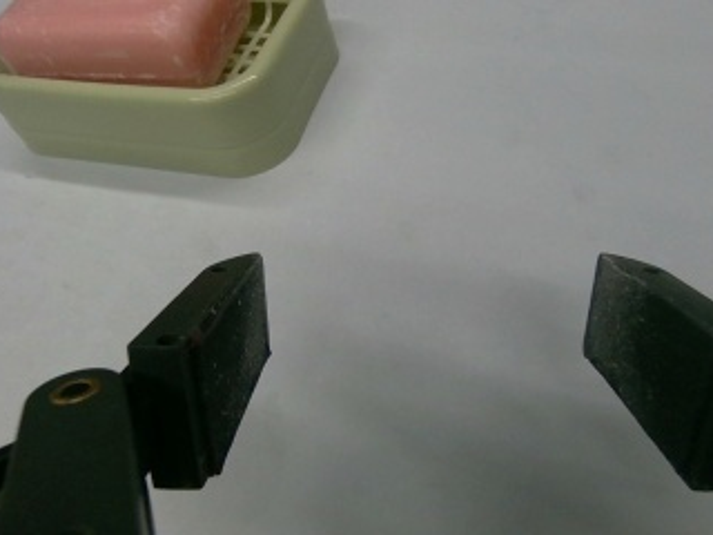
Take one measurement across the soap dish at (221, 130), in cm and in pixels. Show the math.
Physical span ≈ 12.1 cm
Edges: (11, 126), (328, 76)
Span in pixels = √((328 - 11)² + (126 - 76)²) = 321 px
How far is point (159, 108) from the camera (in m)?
0.154
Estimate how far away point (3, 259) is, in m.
0.167
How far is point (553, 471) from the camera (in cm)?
11.2
